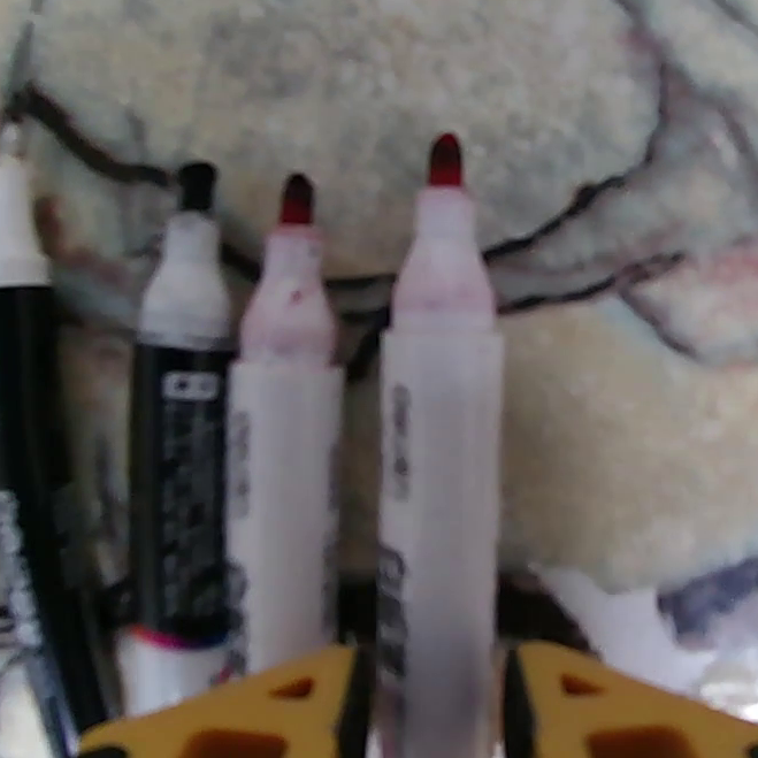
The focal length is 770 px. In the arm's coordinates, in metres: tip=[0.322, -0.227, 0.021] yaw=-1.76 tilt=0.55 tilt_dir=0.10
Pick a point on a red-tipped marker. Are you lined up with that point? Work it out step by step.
Red-tipped marker: pixel (442, 419)
Spot straight below the gripper: (399, 649)
Error right in the picture ≈ 0.005 m
Error up in the picture ≈ 0.031 m
Picture right, in the arm's axes = (cos(yaw), sin(yaw)) = (cos(-1.76), sin(-1.76)) = (-0.188, -0.982)
Picture up, in the arm's axes = (-sin(yaw), cos(yaw)) = (0.982, -0.188)
Move = error right × picture right + error up × picture up = 0.005 × (-0.188, -0.982) + 0.031 × (0.982, -0.188) = (0.030, -0.011) m
Goal = tip + move = (0.322, -0.227) + (0.030, -0.011) = (0.352, -0.238) m
Distance to move = √(0.030² + (-0.011)²) = 0.032 m
Lined up (within 0.02 m)? 0.032 ≥ 0.02, so no
